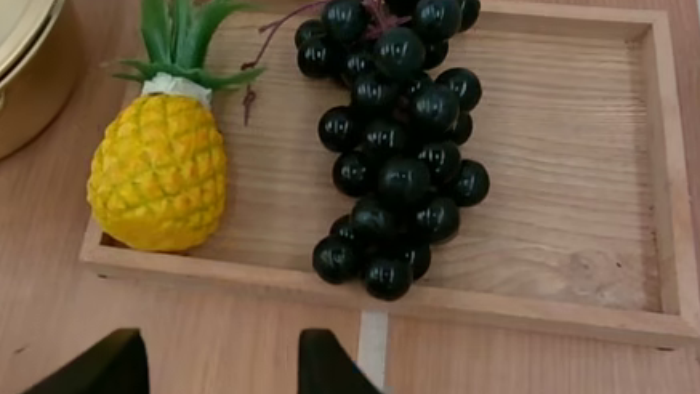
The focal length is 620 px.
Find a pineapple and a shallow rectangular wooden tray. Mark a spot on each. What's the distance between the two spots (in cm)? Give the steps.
Pineapple: pixel (157, 176), depth ~ 24.3 cm
Shallow rectangular wooden tray: pixel (579, 244), depth ~ 27.8 cm
Difference in the image plane ~ 18.4 cm
Depth difference = 27.8 - 24.3 = 3.5 cm
Distance = sqrt(difference in the image plane**2 + depth difference**2) = sqrt(18.4**2 + 3.5**2) = 18.7 cm
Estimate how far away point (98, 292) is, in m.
0.294
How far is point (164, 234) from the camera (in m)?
0.251
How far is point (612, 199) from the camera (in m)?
0.284
